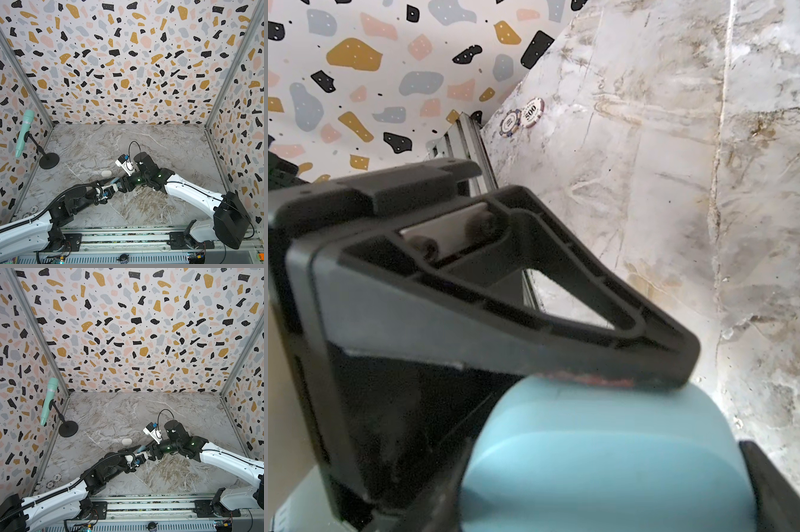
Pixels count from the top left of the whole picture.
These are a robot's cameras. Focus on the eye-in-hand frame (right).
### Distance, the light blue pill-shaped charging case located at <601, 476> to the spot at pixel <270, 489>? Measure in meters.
0.087 m

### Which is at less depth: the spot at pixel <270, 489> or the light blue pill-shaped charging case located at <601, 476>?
The light blue pill-shaped charging case located at <601, 476>

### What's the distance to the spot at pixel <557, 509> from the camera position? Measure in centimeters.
7.8 cm

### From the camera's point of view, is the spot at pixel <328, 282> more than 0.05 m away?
Yes

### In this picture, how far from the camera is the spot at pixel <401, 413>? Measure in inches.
4.8 in

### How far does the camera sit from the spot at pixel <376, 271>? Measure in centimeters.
9.2 cm

